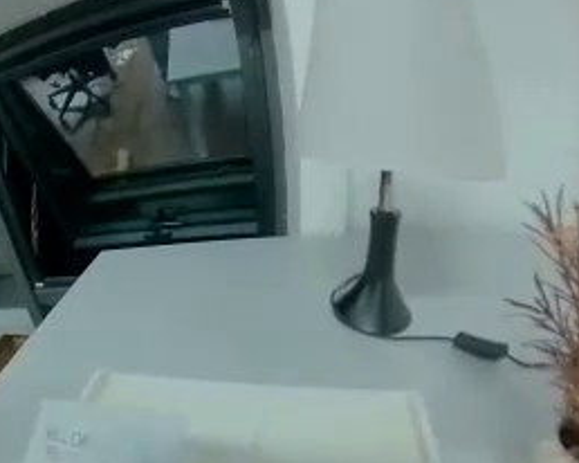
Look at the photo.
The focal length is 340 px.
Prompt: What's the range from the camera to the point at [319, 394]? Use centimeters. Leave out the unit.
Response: 22.7

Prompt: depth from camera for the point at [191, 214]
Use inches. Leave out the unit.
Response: 53.8

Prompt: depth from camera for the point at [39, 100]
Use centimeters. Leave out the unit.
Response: 101.0

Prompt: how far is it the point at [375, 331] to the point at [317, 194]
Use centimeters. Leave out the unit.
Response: 32.3

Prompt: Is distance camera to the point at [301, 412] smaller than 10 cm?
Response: no

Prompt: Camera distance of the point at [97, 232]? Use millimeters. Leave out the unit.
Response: 1262

